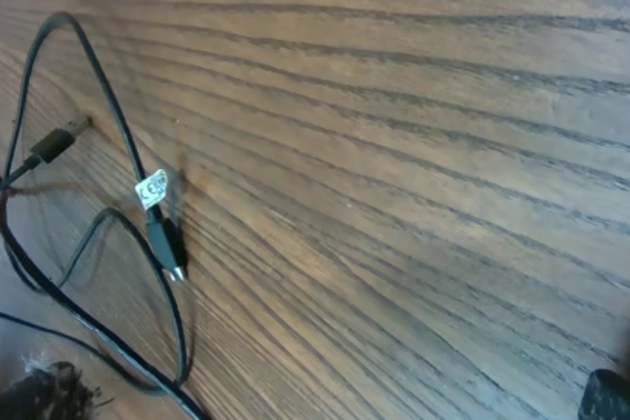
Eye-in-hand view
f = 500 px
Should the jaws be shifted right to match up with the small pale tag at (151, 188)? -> No
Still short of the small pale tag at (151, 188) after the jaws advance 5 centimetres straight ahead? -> Yes
